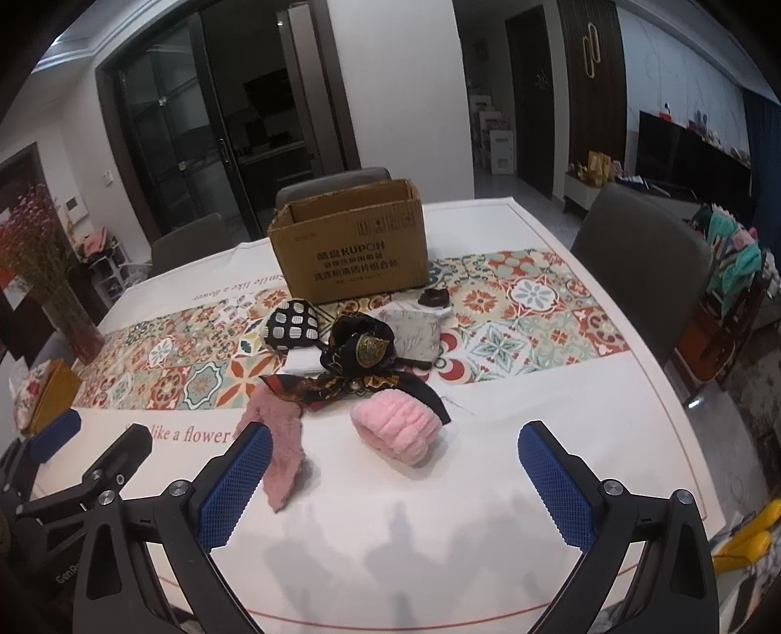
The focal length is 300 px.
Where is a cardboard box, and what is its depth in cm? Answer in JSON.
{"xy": [356, 241], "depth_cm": 42.3}
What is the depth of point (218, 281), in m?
0.663
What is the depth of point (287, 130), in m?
2.920
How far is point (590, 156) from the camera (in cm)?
173.2
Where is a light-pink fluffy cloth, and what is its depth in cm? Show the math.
Location: (391, 421)
Edges: (359, 402), (430, 444)
Size in the image = sqrt((430 - 359)**2 + (444 - 402)**2) = 82 px
Physical size ~ 7.8 cm
Distance from the camera = focal length * physical size / size in the image = 300 * 7.8 / 82 = 28.5 cm
